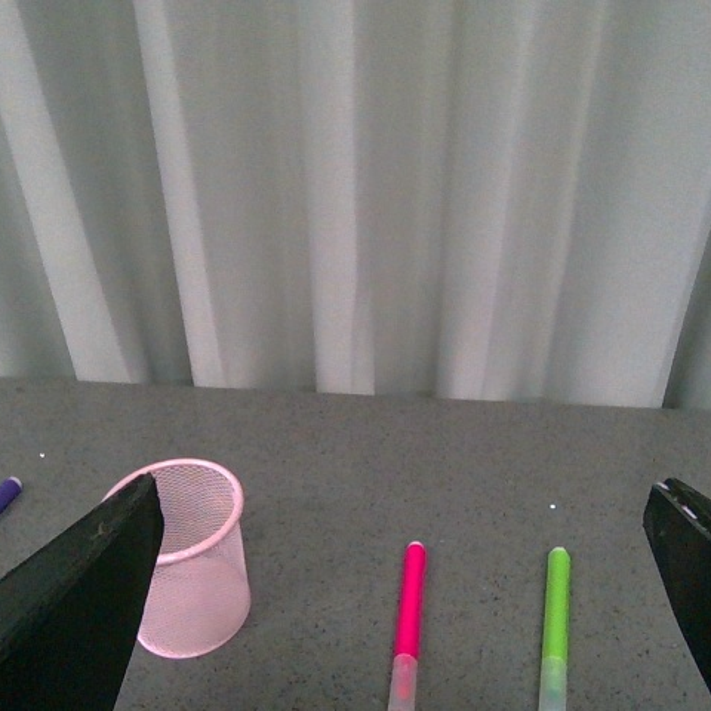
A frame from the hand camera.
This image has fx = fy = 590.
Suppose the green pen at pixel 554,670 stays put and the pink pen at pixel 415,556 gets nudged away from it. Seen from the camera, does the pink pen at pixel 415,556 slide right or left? left
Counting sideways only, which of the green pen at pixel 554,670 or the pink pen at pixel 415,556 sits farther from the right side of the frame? the pink pen
